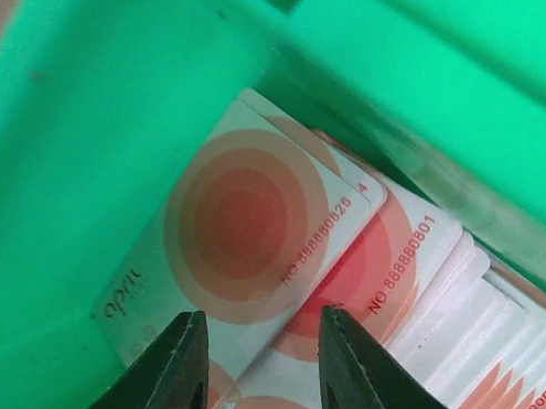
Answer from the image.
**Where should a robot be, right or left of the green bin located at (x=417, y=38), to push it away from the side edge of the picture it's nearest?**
Right.

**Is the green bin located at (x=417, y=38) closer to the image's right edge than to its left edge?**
Yes.

